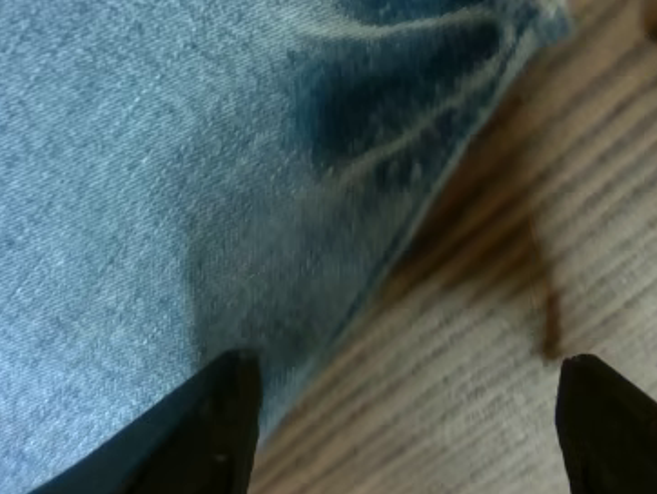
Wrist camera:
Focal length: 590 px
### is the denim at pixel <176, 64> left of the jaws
yep

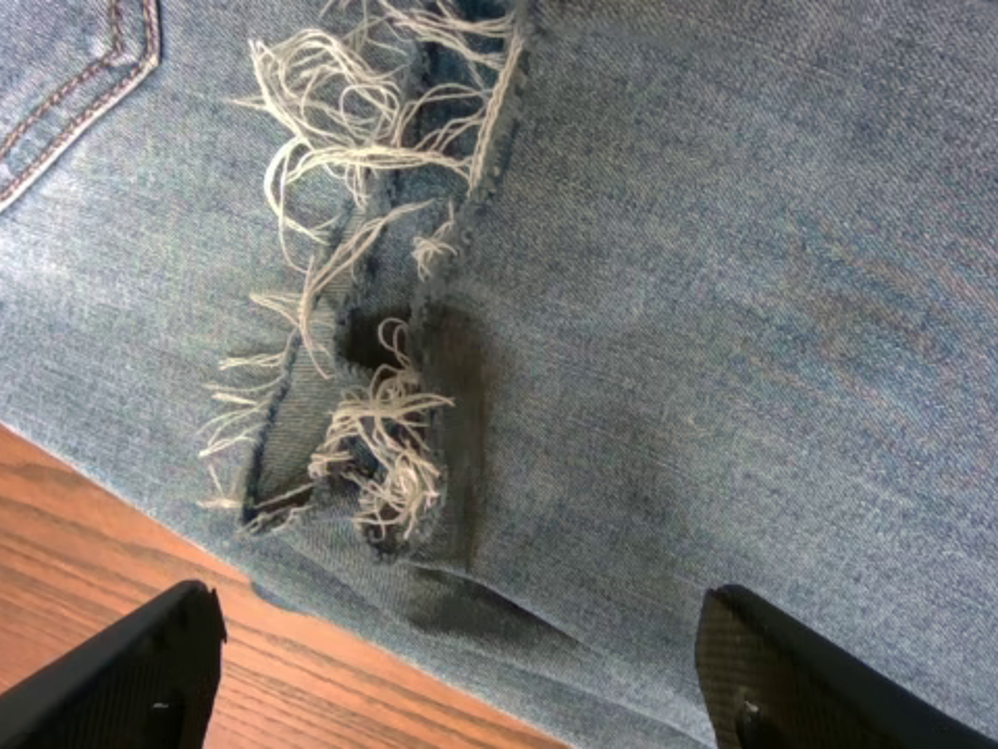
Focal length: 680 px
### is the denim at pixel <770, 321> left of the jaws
nope

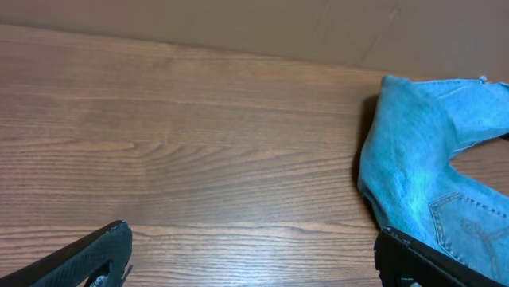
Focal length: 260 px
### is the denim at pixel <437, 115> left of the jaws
nope

